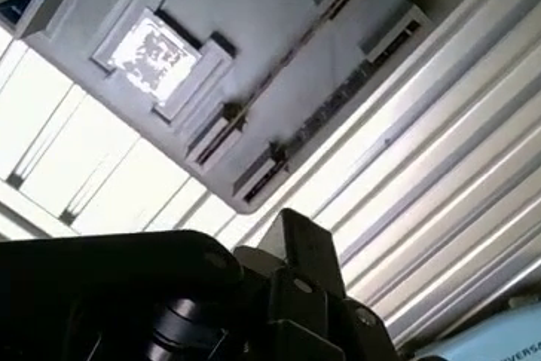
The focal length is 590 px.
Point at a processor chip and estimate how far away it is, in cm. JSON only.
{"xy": [155, 57], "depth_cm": 31.8}
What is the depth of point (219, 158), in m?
0.34
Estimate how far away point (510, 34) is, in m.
0.33
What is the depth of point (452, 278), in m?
0.41
